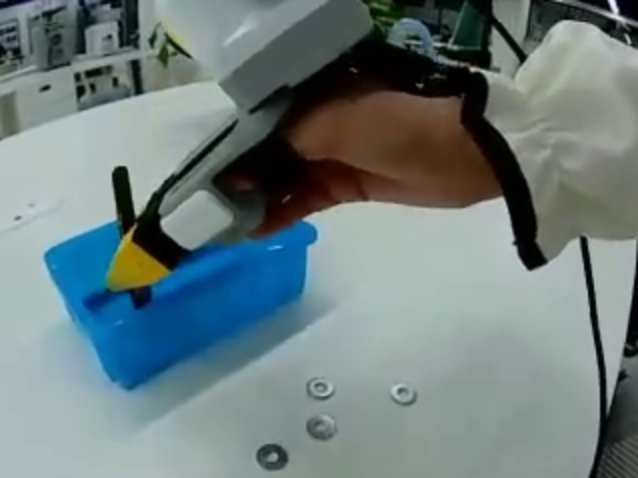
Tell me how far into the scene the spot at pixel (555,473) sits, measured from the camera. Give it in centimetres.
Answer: 18.9
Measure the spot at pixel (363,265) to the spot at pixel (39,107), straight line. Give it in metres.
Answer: 2.485
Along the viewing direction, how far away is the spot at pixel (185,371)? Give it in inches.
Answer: 9.6
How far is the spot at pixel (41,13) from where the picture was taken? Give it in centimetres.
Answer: 388.3
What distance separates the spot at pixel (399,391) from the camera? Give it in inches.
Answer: 9.5
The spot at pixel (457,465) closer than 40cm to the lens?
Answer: Yes
